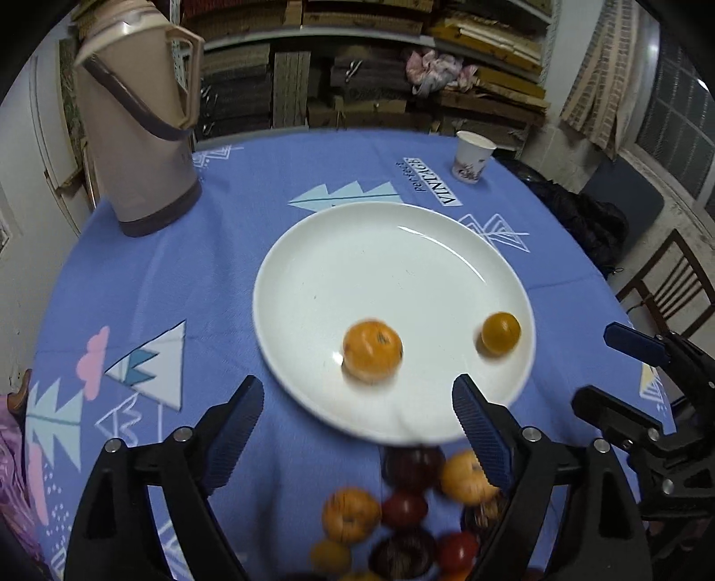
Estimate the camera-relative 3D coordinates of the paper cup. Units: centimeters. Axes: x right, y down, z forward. (20.0, -25.5, 39.6)
